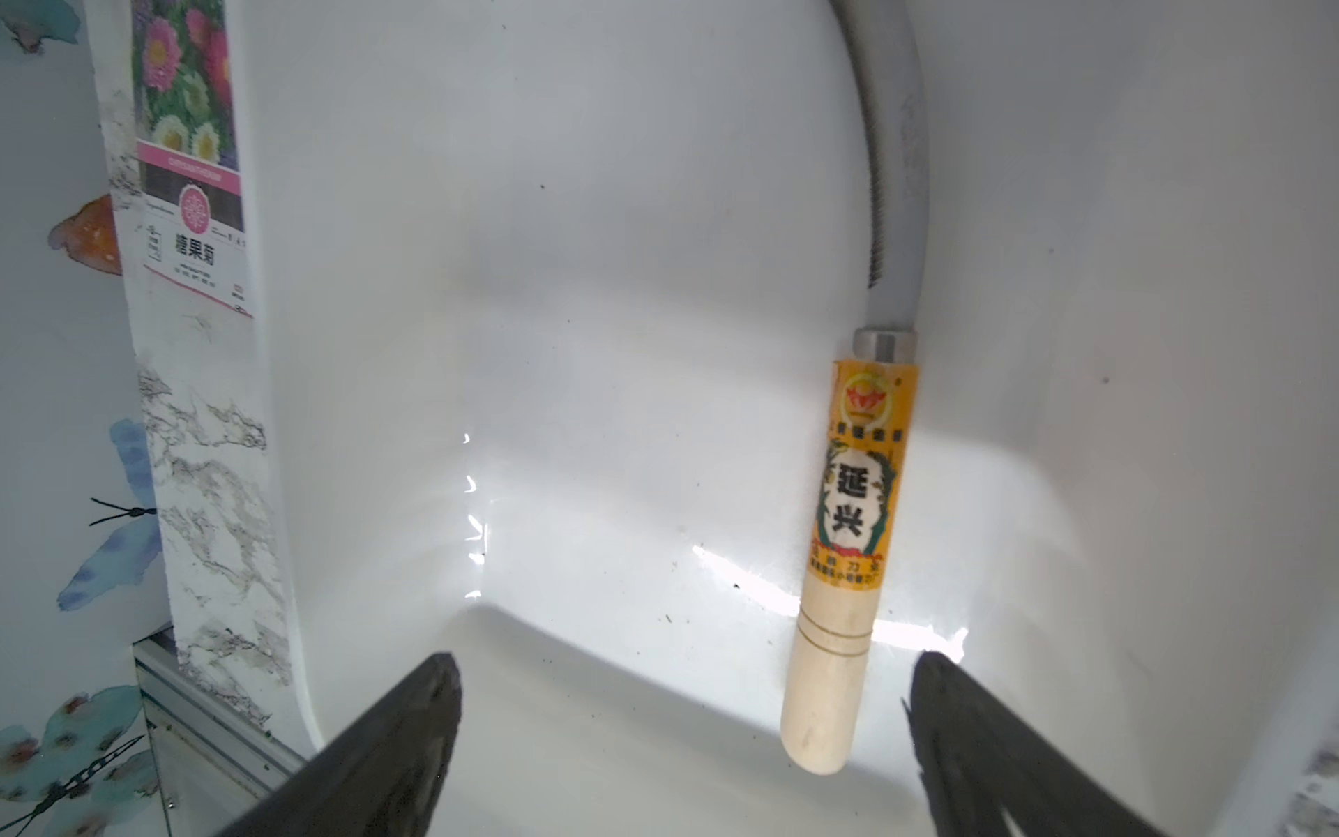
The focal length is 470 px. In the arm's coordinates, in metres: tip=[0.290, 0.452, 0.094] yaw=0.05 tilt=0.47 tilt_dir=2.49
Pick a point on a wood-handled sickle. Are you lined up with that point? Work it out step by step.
Wood-handled sickle: pixel (872, 379)
Going straight down, the gripper lands at: (753, 533)
Offset right in the image ≈ 0.035 m
Offset up in the image ≈ 0.053 m
Image right, in the arm's axes = (cos(yaw), sin(yaw)) = (cos(0.05), sin(0.05)) = (0.999, 0.050)
Image up, in the arm's axes = (-sin(yaw), cos(yaw)) = (-0.050, 0.999)
Move = offset right × image right + offset up × image up = 0.035 × (0.999, 0.050) + 0.053 × (-0.050, 0.999) = (0.032, 0.055) m
Target = tip + move = (0.290, 0.452) + (0.032, 0.055) = (0.322, 0.507) m
Length of the move = √(0.032² + 0.055²) = 0.064 m
Lined up (within 0.02 m)? 0.064 ≥ 0.02, so no
